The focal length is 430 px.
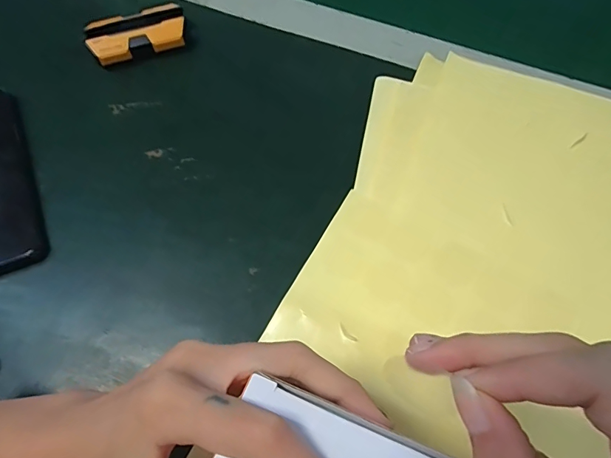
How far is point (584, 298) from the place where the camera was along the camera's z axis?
268mm

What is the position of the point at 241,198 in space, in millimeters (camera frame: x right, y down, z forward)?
(-48, -21, 312)

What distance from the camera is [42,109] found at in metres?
0.339

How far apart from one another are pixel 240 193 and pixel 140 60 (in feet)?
0.492

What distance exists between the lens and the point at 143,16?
0.351m

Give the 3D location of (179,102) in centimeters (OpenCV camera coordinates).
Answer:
(-10.3, -10.1, 35.2)

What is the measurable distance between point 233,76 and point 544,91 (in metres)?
0.237

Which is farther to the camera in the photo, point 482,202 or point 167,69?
point 167,69

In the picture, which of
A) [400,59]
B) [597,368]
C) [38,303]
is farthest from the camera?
[400,59]

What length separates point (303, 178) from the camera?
0.315 m

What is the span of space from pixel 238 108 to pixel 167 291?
0.520 ft

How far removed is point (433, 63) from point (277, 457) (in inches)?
12.73

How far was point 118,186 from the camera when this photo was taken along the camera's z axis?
0.310 metres

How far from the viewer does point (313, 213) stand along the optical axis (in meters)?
0.299

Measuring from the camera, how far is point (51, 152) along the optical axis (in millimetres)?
323

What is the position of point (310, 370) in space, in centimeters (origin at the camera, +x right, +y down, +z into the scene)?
(0.2, 5.6, 16.3)

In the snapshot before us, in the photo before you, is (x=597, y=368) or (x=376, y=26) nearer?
(x=597, y=368)

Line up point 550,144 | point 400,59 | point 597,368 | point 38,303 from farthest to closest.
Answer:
point 400,59 → point 550,144 → point 38,303 → point 597,368

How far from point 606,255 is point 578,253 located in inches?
0.70

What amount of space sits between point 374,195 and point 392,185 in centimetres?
1.6

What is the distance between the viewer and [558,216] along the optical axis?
297 mm

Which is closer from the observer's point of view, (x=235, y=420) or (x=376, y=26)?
(x=235, y=420)

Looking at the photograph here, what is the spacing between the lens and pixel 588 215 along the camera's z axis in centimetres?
29.7
